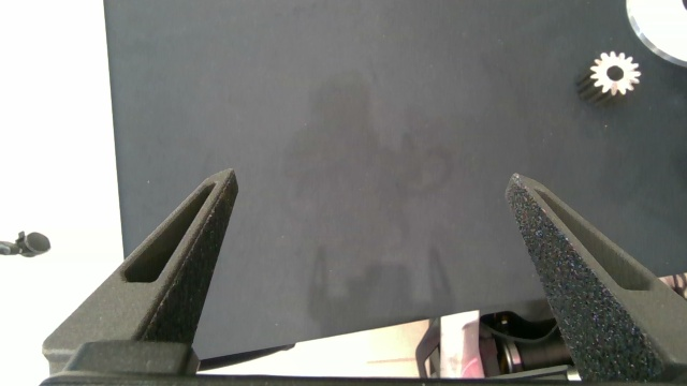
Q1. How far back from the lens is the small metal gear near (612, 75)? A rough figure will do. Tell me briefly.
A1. 327 millimetres, roughly.

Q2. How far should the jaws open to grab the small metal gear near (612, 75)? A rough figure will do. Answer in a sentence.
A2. That'd be about 37 millimetres.

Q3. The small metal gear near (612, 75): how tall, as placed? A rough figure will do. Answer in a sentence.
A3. Its top is 26 millimetres up.

